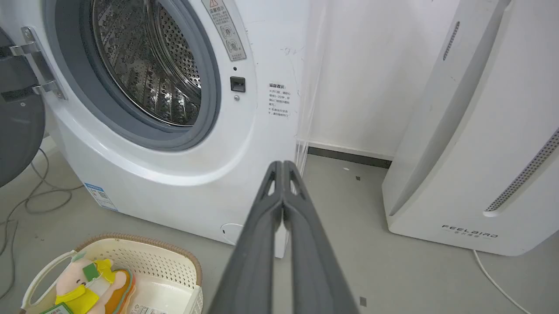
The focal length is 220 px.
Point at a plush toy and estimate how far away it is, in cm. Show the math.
Position in the image: (96, 289)
Endpoints: (59, 277), (129, 297)
Span in pixels = sqrt((129 - 59)^2 + (297 - 277)^2) = 73 px
Actual span: about 14.0 cm
Depth = focal length * actual span / span in pixels = 220 * 14.0 / 73 = 42.2 cm
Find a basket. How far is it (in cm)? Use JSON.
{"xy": [166, 268], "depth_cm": 50.5}
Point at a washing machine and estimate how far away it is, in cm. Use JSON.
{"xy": [160, 80], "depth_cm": 62.2}
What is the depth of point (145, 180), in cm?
50.6
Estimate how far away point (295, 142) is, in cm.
33.8
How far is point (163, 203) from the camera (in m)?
0.552
